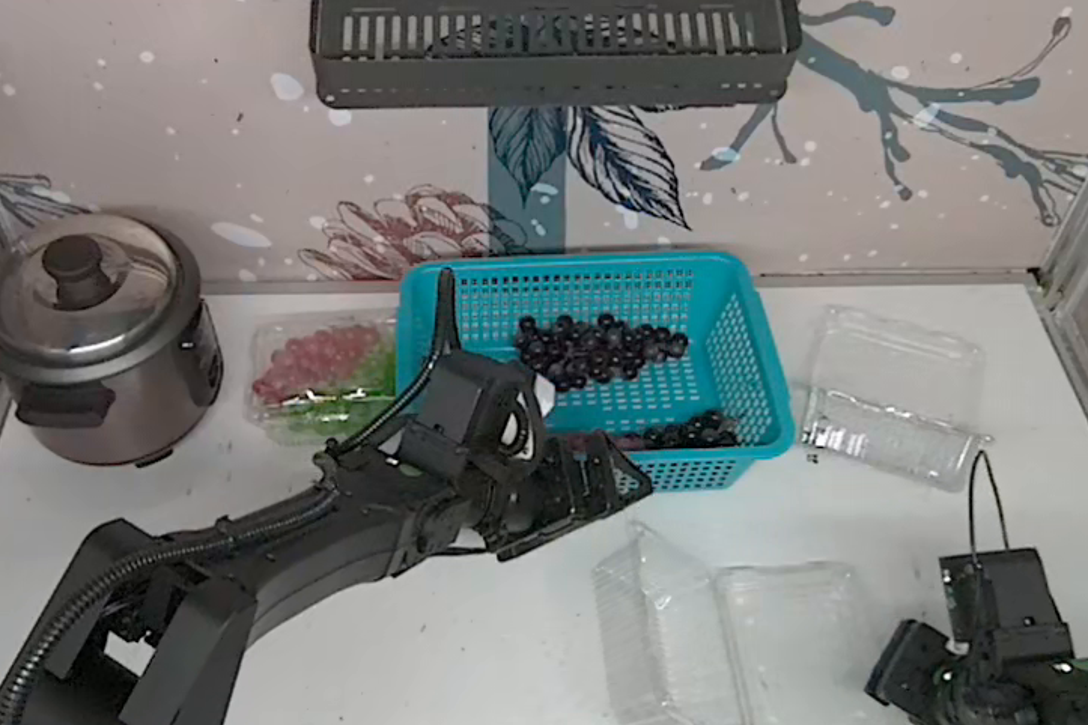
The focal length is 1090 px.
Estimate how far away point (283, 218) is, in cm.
122.3
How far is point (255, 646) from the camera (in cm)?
58.1
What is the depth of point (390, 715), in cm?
91.5
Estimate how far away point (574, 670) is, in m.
0.951
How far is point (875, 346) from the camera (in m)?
1.184
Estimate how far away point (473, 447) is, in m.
0.768
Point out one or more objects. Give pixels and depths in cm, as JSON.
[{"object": "dark purple grape bunch", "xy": [569, 354], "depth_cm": 112.9}, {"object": "clear clamshell container", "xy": [896, 399], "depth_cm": 113.4}]
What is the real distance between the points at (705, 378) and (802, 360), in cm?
10.6
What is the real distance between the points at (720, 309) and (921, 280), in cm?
30.4
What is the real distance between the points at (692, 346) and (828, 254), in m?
0.225
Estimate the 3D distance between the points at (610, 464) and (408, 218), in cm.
49.2
